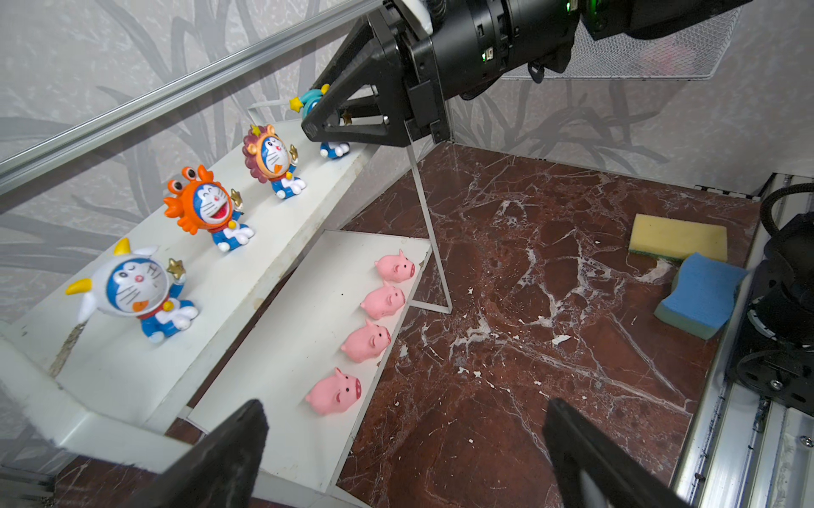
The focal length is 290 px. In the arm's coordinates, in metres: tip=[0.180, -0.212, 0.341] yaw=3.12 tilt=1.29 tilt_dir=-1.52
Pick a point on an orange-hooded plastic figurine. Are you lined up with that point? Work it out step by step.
Orange-hooded plastic figurine: pixel (202, 205)
Spot straight below the gripper: below the image
Offset right in the image ~ -0.112 m
Offset up in the image ~ 0.108 m
Image right, in the arm's axes = (cos(yaw), sin(yaw)) = (cos(3.12), sin(3.12)) = (-1.000, 0.022)
Image up, in the arm's axes = (-sin(yaw), cos(yaw)) = (-0.022, -1.000)
Move = offset right * image right + offset up * image up = -0.112 * (-1.000, 0.022) + 0.108 * (-0.022, -1.000) = (0.110, -0.110) m
New position = tip + move = (0.180, -0.212) + (0.110, -0.110) = (0.290, -0.322) m
Length of the move = sqrt(0.110**2 + (-0.110)**2) = 0.156 m
Lined up (within 0.02 m)? 0.156 >= 0.02, so no
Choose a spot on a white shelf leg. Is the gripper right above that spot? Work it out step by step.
White shelf leg: pixel (425, 305)
Spot straight below the gripper: below the image
Offset right in the image ~ -0.043 m
Offset up in the image ~ 0.286 m
Image right, in the arm's axes = (cos(yaw), sin(yaw)) = (cos(3.12), sin(3.12)) = (-1.000, 0.022)
Image up, in the arm's axes = (-sin(yaw), cos(yaw)) = (-0.022, -1.000)
Move = offset right * image right + offset up * image up = -0.043 * (-1.000, 0.022) + 0.286 * (-0.022, -1.000) = (0.037, -0.287) m
New position = tip + move = (0.180, -0.212) + (0.037, -0.287) = (0.217, -0.499) m
Length of the move = sqrt(0.037**2 + (-0.287)**2) = 0.289 m
Lined up (within 0.02 m)? 0.289 >= 0.02, so no
